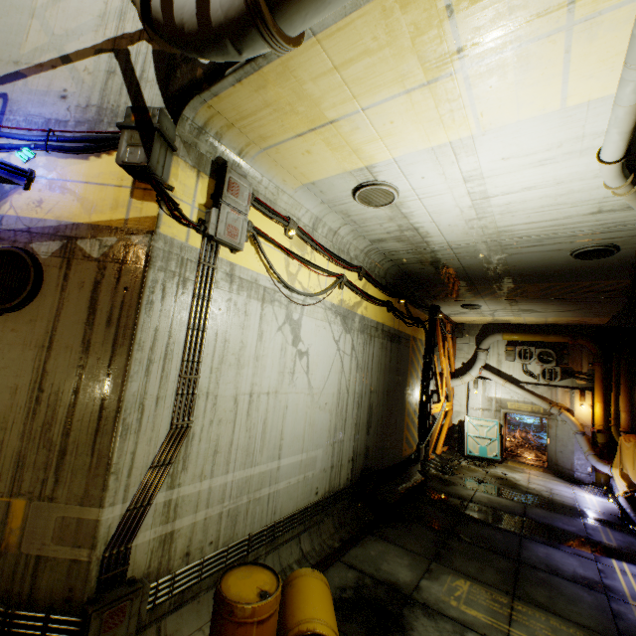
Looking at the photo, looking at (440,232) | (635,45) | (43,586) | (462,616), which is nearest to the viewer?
(635,45)

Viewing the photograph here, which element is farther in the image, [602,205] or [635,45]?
[602,205]

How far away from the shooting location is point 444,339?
16609mm

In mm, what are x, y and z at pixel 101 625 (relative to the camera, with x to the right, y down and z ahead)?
(-2327, 3311, 3424)

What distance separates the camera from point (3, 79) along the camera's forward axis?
4.34 metres

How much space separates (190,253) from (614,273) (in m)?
10.5

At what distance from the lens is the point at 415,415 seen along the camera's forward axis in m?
12.6

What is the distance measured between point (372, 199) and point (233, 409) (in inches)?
177

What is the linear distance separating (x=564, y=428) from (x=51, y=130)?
66.5 ft

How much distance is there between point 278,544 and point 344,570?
143 centimetres

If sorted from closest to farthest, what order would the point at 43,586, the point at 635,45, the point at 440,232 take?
1. the point at 635,45
2. the point at 43,586
3. the point at 440,232

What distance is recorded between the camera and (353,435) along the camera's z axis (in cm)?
840

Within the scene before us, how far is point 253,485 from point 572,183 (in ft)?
23.5

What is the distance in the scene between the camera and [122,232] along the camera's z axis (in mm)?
4051

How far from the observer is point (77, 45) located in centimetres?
442

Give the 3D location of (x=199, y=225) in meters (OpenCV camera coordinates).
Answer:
(-1.67, -1.31, 4.48)

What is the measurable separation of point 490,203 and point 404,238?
2.22 m

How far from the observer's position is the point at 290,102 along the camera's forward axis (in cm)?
404

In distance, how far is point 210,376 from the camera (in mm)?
4742

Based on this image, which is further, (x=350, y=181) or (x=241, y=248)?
(x=350, y=181)

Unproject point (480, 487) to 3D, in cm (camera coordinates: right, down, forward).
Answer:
(612, 639, 1198)

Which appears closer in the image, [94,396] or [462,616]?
[94,396]

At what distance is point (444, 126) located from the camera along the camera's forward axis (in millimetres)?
4145
